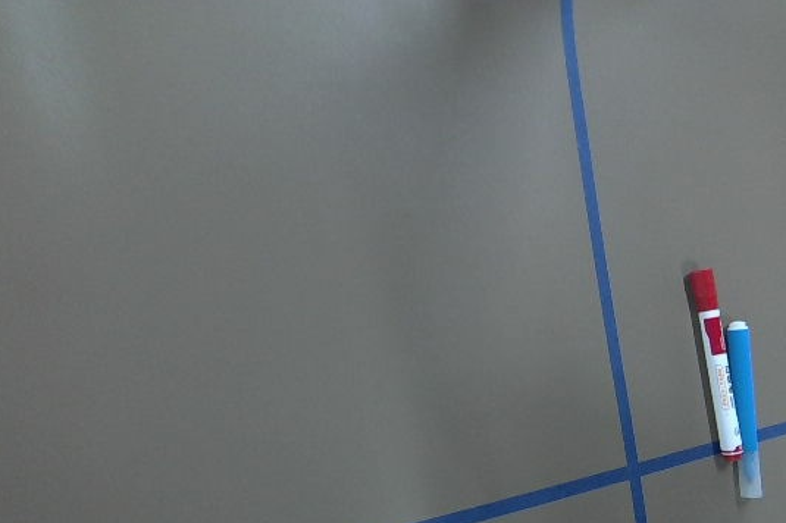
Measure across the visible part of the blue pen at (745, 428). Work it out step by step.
Actual size ≈ 13.3 cm
Endpoints: (737, 322), (751, 497)
Apparent size = sqrt((751 - 737)^2 + (497 - 322)^2) = 176 px
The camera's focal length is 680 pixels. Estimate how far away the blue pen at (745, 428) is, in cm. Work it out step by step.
Depth = focal length * actual size / apparent size = 680 * 13.3 / 176 = 51.4 cm
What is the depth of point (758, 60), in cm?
54.9
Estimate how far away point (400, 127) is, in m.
0.419
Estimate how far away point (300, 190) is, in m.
0.392
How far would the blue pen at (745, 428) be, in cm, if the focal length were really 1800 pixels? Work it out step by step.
Depth = focal length * actual size / apparent size = 1800 * 13.3 / 176 = 136.0 cm
